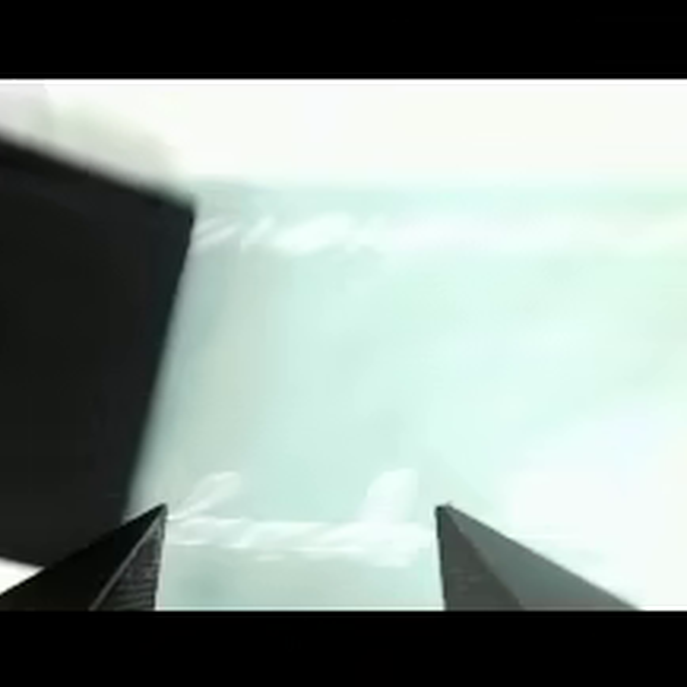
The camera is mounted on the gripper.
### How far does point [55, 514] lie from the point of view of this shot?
about 0.298 m

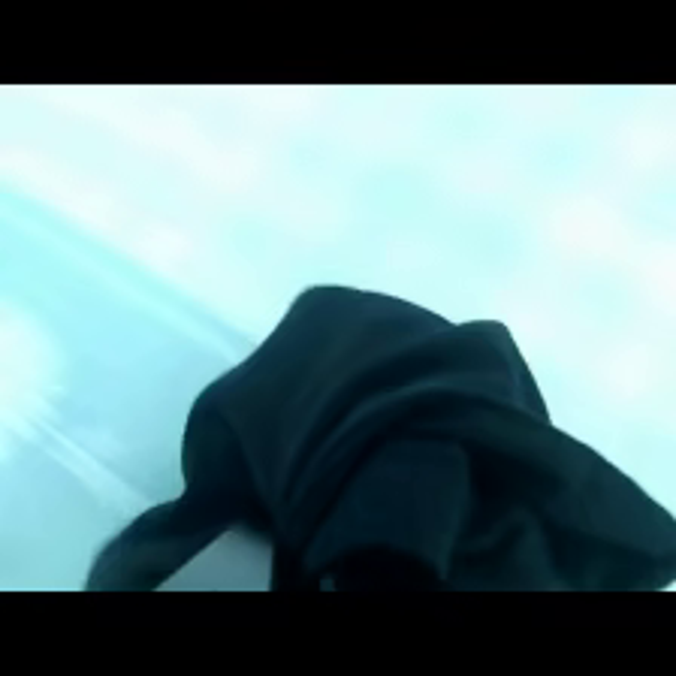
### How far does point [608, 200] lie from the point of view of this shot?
about 0.442 m

